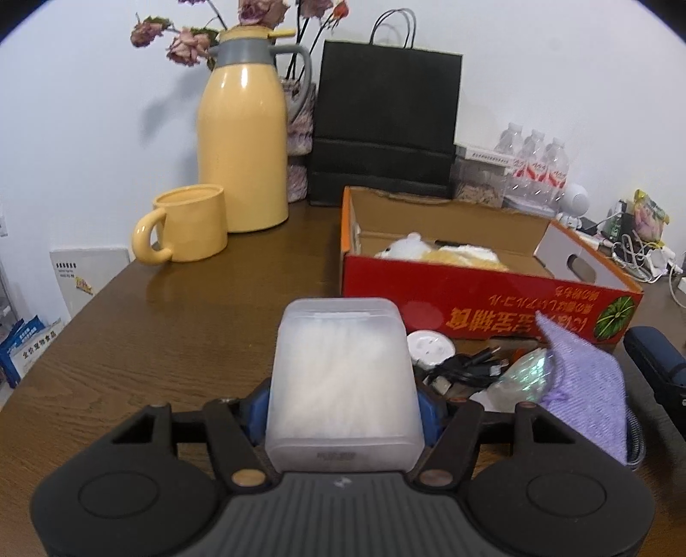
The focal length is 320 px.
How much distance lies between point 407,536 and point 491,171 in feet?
2.007

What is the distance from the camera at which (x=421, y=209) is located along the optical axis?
42.3cm

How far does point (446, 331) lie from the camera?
0.847 ft

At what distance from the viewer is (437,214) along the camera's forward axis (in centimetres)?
42.4

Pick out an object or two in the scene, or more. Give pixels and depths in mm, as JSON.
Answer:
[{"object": "frosted plastic box", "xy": [340, 377], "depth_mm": 124}, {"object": "yellow jug", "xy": [242, 142], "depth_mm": 373}, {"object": "red cardboard box", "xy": [484, 295], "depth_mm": 234}]

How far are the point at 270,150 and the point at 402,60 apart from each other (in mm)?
302

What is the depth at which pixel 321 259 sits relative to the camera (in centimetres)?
38.2

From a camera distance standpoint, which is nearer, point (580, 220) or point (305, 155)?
point (305, 155)

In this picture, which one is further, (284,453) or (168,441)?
(284,453)

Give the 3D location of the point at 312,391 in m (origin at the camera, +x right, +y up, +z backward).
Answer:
(-0.012, -0.031, -0.119)

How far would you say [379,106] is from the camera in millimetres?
481

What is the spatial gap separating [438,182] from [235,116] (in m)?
0.375

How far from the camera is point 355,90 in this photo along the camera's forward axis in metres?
0.468

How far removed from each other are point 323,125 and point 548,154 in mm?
518

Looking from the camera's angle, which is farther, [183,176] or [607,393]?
[183,176]

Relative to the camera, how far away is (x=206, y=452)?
0.520 feet

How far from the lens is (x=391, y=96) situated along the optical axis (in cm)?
46.8

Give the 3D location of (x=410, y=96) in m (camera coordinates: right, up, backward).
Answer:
(0.118, 0.377, -0.464)
